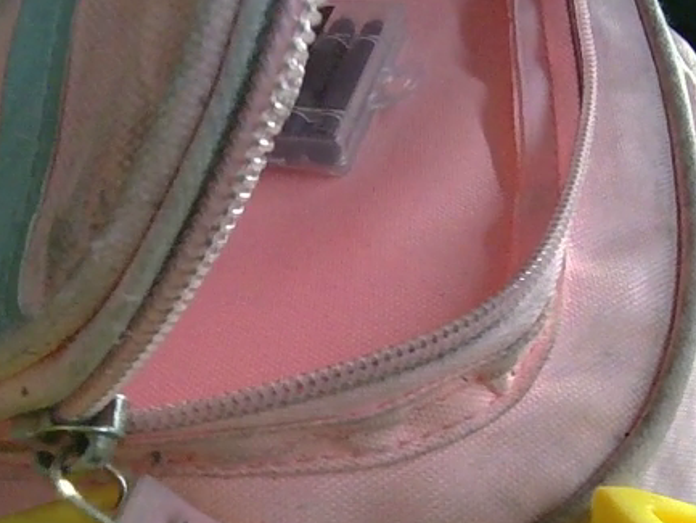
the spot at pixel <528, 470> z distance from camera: 0.092 m
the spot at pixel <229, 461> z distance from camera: 0.084 m
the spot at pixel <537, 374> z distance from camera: 0.099 m
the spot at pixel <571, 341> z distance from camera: 0.105 m
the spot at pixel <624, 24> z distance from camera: 0.141 m
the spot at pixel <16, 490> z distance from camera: 0.089 m
